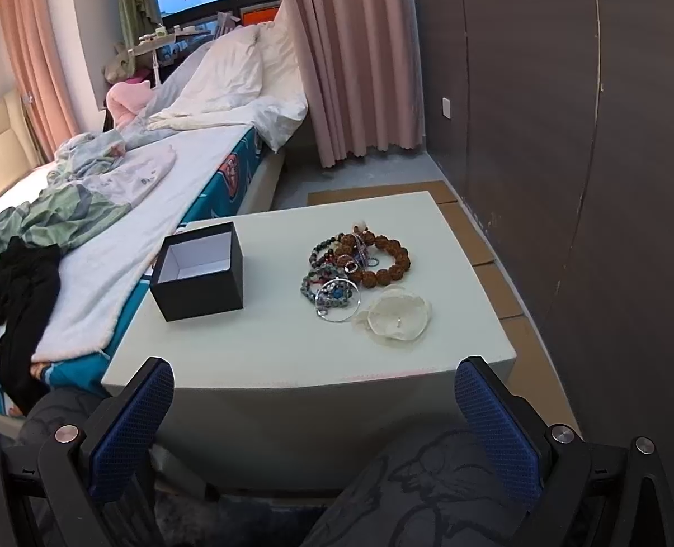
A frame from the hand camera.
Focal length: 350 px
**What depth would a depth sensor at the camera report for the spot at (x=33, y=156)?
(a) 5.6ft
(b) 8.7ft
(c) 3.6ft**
a

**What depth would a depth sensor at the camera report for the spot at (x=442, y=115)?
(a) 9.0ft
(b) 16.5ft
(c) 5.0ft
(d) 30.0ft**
c

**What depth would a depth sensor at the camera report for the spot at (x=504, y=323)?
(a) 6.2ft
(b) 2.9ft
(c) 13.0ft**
b

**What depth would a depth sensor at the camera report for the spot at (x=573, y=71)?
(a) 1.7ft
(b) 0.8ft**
a

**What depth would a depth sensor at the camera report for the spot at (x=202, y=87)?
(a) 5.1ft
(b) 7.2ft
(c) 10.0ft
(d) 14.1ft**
a

